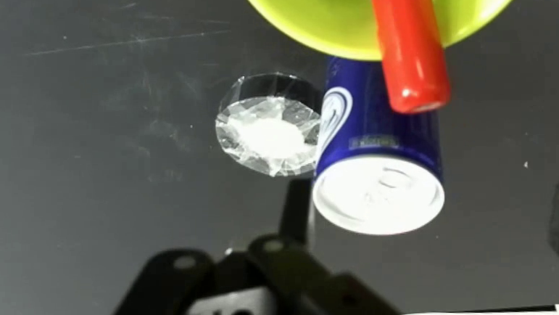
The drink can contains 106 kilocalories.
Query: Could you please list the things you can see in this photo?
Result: Blue can, yellow-green bowl, red handle-like object, clear-wrapped round object, black gripper
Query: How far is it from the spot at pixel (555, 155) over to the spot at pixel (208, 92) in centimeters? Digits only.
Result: 22.3
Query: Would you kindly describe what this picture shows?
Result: A black gripper reaches towards a blue can lying beside a shiny, clear-wrapped round object, with a yellow-green bowl and a red handle-like object at the top.
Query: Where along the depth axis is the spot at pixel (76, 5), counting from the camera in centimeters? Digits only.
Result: 28.9
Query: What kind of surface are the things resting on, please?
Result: They are on a dark grey surface with some scratches and smudges.
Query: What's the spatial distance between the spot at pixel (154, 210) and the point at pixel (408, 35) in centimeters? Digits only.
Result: 32.6
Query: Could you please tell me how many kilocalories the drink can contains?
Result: 106 kilocalories
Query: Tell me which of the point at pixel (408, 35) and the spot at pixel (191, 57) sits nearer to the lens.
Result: point at pixel (408, 35)
